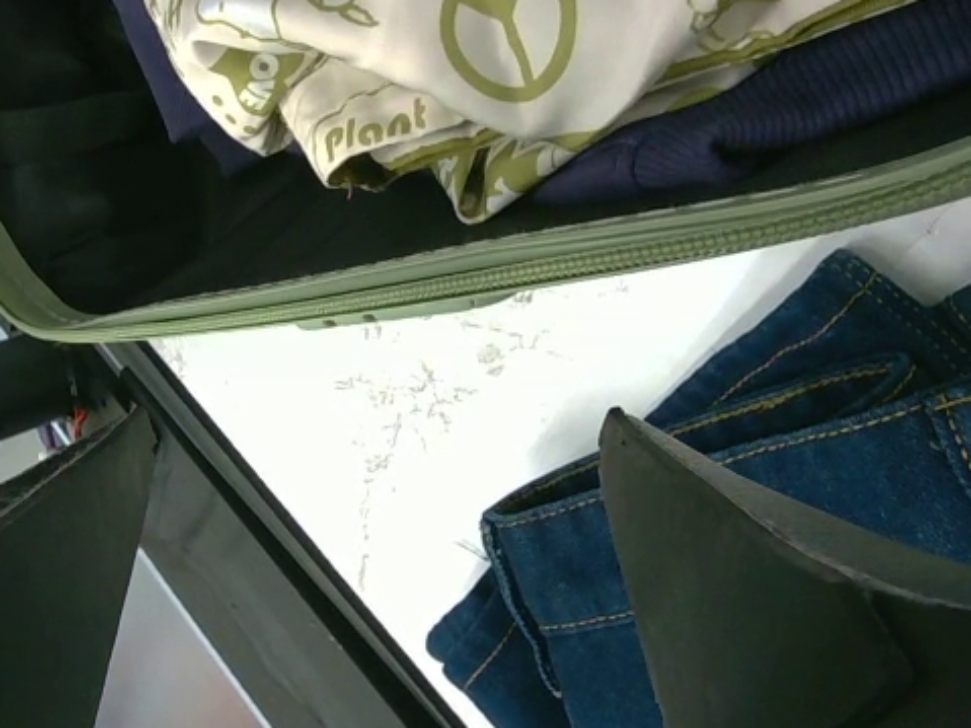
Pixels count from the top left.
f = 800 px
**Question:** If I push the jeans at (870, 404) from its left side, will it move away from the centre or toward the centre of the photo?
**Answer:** Away from the centre.

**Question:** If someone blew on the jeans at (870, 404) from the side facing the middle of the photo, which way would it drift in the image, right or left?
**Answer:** Right.

